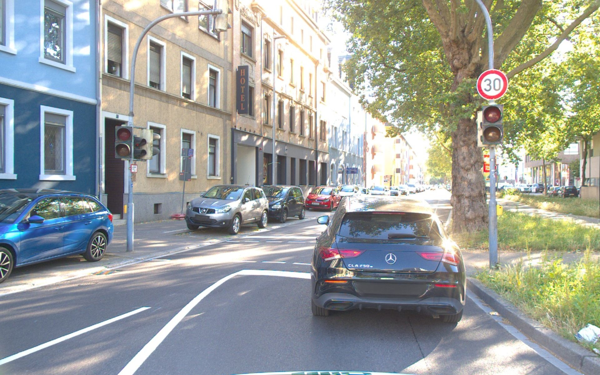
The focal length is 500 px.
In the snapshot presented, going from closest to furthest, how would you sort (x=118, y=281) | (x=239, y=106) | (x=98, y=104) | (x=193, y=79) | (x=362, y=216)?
(x=362, y=216)
(x=118, y=281)
(x=98, y=104)
(x=193, y=79)
(x=239, y=106)

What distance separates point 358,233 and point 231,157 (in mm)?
22620

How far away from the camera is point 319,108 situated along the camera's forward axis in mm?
44327

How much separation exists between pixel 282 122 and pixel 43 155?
21634 mm

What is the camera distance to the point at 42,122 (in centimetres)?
1507

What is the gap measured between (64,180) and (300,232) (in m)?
7.74

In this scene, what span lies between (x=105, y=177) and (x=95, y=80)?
3189 mm

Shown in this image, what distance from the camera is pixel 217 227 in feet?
54.7

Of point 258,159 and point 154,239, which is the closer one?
point 154,239

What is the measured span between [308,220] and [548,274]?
16.7 metres

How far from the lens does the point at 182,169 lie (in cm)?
2252

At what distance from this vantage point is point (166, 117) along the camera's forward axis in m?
21.4

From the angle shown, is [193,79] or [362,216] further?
[193,79]

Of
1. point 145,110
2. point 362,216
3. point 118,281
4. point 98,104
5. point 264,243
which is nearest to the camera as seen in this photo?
point 362,216

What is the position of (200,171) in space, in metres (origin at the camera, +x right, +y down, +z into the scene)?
(-4.99, -0.59, 24.21)

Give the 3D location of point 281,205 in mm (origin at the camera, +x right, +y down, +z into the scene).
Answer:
(-1025, 873, 21807)

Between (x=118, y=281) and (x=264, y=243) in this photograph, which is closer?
(x=118, y=281)

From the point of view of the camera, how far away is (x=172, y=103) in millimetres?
21831

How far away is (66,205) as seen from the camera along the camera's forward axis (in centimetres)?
1041

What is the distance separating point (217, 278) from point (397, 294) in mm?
4564

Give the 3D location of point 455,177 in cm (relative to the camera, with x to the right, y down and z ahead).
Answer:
(460, -19, 1542)

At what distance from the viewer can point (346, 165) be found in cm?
5557

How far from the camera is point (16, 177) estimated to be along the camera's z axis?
14.1 m
